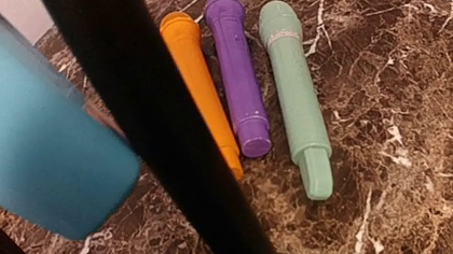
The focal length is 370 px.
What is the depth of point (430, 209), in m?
0.262
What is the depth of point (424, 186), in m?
0.274
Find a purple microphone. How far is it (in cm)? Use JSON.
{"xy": [225, 13], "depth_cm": 38.3}
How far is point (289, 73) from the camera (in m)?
0.322
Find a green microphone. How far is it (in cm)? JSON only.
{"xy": [278, 23], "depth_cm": 35.5}
